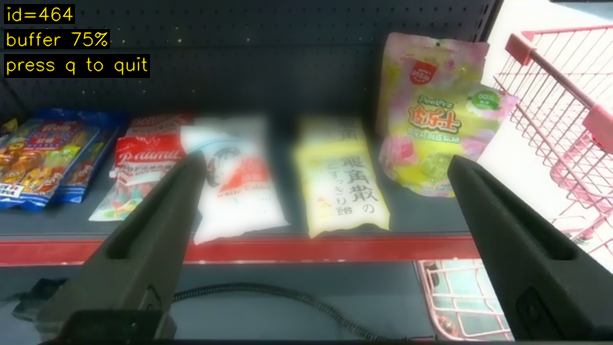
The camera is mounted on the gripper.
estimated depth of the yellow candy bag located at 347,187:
0.48 metres
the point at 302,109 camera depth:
0.62 metres
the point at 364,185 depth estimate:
0.49 metres
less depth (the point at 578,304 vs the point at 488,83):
the point at 578,304
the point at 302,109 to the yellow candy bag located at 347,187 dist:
0.21 metres
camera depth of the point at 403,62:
0.47 metres
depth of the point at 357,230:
0.45 metres
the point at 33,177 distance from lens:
0.48 metres
